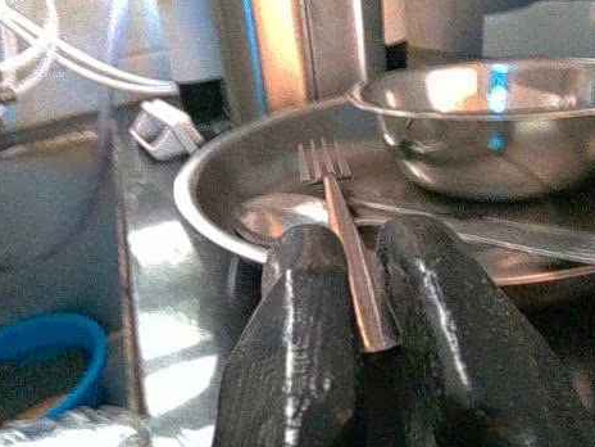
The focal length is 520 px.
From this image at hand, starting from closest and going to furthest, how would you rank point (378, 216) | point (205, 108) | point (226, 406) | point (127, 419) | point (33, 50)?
1. point (226, 406)
2. point (127, 419)
3. point (378, 216)
4. point (33, 50)
5. point (205, 108)

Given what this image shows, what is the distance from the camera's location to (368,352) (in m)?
0.075

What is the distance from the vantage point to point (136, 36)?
480 mm

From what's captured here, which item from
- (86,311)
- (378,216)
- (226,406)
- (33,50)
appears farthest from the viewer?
(86,311)

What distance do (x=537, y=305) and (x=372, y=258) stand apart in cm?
5.1

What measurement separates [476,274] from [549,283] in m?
0.055

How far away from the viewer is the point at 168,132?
327mm

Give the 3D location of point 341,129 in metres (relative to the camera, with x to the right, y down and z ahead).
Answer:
(0.023, -0.050, 0.273)

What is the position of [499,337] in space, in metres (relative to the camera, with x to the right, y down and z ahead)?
(0.024, 0.014, 0.062)

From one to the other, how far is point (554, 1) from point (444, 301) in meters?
0.486

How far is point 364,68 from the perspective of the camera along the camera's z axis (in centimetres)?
32.4

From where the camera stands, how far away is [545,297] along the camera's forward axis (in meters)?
0.122

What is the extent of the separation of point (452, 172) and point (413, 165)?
0.017 m

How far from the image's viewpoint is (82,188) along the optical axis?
1.565 feet

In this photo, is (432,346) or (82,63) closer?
(432,346)

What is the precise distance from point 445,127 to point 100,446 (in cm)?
14.3

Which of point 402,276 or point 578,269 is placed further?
point 578,269

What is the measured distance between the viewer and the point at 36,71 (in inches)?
12.89

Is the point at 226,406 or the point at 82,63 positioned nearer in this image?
the point at 226,406

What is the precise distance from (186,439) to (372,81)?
7.53 inches

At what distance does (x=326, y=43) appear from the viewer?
1.019 ft

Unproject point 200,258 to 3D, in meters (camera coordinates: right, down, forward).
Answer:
(-0.039, 0.014, 0.207)

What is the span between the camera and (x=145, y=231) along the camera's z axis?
0.785 feet
